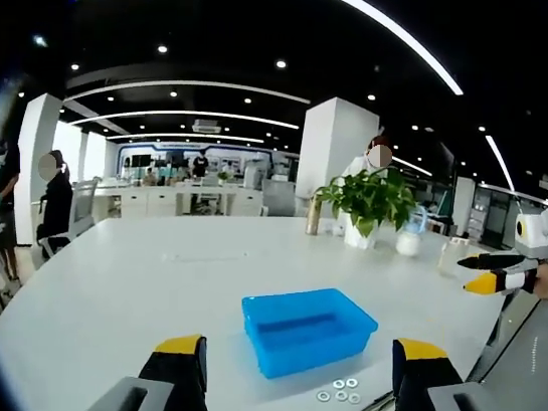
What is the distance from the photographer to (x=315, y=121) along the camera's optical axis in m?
3.310

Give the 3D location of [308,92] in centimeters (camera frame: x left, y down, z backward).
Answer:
(-50.3, -191.7, -319.4)

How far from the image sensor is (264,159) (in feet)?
17.851

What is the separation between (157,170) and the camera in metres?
4.616

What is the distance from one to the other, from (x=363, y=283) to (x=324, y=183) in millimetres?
2639

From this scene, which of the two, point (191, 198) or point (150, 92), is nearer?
point (150, 92)

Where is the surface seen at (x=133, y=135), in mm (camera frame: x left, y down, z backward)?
(3893, -2060, -4691)

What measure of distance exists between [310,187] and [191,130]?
3693mm

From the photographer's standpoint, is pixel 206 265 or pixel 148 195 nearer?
pixel 206 265

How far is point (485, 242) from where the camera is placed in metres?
3.369

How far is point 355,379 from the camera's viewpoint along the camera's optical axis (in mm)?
186

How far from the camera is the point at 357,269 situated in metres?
0.554

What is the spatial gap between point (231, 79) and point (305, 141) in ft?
5.447

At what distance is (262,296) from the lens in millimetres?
294

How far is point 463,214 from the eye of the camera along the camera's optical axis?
406.6 centimetres

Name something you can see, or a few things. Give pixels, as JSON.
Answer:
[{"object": "blue container", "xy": [355, 329]}, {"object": "worktop", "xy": [119, 277]}]

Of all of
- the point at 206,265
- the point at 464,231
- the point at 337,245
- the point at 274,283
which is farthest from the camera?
the point at 464,231

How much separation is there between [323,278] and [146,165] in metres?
5.143
